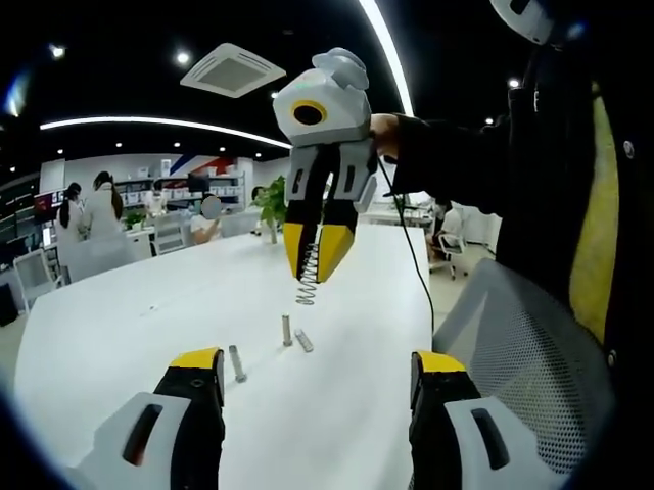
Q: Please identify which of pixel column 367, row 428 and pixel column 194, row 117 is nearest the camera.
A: Pixel column 367, row 428
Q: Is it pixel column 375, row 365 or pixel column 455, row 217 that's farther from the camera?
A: Pixel column 455, row 217
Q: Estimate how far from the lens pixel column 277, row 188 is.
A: ~89.9 cm
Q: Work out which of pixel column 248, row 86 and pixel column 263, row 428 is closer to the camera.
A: Pixel column 263, row 428
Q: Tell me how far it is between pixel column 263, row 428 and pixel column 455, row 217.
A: ~326.9 cm
